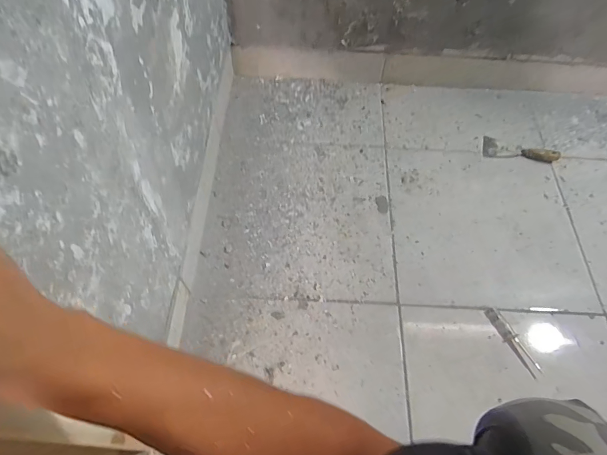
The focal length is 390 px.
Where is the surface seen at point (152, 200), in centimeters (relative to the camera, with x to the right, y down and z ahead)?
(-21.4, -3.8, 55.3)

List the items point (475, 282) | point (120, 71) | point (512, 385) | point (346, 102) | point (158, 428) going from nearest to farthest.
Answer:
point (158, 428)
point (120, 71)
point (512, 385)
point (475, 282)
point (346, 102)

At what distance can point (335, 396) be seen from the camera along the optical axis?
2.198 ft

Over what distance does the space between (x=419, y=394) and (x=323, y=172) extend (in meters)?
0.506

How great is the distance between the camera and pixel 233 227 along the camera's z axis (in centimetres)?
83.2

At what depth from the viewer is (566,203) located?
0.871 meters

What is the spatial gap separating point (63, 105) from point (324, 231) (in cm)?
57.4

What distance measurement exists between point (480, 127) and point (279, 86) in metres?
0.534

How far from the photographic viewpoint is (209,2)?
75.5cm

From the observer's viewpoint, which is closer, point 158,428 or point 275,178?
point 158,428

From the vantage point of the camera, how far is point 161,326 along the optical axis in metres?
0.613

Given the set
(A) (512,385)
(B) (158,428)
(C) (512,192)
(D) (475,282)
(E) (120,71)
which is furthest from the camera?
(C) (512,192)

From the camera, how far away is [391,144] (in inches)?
37.60

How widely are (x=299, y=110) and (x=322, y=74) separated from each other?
0.424ft

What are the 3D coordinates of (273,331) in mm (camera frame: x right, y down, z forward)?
(-56, 194, 728)

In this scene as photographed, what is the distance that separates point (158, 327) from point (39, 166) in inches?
14.05

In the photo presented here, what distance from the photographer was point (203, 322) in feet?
2.436

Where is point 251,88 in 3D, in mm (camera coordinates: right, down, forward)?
(-138, -371, 1043)

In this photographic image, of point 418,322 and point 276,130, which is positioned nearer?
point 418,322

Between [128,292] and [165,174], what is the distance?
195 millimetres

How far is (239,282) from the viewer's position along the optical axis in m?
0.772

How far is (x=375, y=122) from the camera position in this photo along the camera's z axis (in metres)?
0.992

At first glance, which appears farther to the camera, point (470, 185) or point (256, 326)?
point (470, 185)
